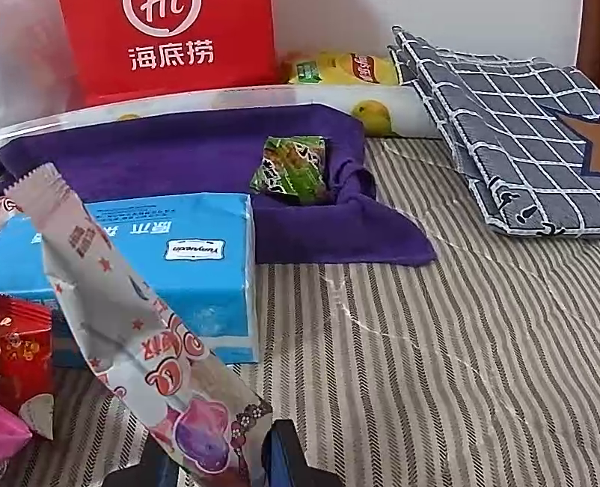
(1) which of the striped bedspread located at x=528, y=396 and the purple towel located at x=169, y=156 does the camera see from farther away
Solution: the purple towel
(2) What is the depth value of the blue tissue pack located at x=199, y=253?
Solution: 20.8 centimeters
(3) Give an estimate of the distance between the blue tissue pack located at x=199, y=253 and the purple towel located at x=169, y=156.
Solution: 25.2 centimeters
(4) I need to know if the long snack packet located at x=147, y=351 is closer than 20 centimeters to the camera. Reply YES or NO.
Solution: YES
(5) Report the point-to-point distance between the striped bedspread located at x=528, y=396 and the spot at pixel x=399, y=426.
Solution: 7.8 centimeters
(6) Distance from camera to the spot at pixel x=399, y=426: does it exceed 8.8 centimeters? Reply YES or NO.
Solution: YES
